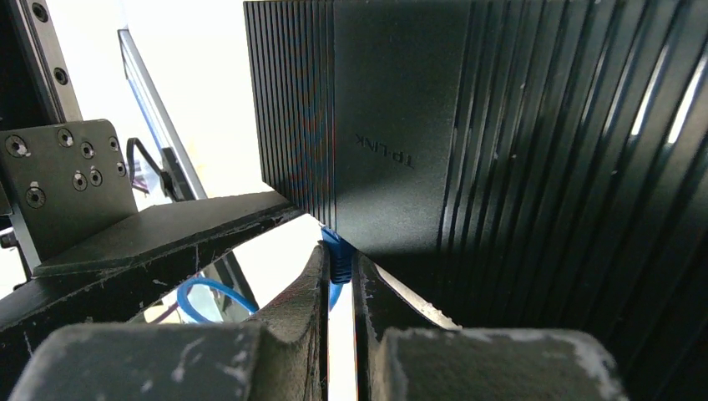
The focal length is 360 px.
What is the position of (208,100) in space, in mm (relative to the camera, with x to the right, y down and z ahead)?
(-108, -75, 265)

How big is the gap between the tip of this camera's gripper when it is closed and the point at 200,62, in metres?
0.191

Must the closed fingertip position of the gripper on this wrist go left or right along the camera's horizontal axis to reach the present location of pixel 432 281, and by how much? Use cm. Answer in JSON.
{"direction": "right", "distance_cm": 2.1}

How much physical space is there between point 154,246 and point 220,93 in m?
0.164

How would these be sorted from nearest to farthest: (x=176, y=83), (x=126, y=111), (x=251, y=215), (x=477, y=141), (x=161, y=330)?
(x=161, y=330), (x=477, y=141), (x=251, y=215), (x=176, y=83), (x=126, y=111)

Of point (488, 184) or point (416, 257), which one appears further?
point (416, 257)

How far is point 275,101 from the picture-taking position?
0.118 metres

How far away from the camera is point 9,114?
0.118 meters

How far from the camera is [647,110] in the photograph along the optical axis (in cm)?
4.2

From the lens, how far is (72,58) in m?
0.494

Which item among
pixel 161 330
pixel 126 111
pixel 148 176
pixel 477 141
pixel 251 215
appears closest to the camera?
pixel 161 330

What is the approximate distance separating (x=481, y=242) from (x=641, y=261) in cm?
2.5

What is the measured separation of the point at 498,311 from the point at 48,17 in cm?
16.6

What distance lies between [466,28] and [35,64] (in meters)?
0.141

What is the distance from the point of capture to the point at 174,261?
106 millimetres

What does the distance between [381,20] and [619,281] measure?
6.0cm

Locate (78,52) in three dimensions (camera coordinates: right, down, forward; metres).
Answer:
(-0.381, -0.208, 0.491)

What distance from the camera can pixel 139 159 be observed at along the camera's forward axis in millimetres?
455

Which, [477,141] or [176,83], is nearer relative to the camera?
[477,141]

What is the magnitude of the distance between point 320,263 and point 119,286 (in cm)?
5.6

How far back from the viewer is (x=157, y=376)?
0.031m

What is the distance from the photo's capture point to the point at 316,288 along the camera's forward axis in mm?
96

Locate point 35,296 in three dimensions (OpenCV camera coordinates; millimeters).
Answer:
(-79, 23, 88)

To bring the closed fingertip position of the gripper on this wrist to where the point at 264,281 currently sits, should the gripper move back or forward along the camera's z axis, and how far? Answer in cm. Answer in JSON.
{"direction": "forward", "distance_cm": 13.2}

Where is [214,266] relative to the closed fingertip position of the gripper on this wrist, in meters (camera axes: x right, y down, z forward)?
(-0.141, 0.046, 0.223)

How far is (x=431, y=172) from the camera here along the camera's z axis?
71 mm

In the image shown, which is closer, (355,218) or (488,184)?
(488,184)
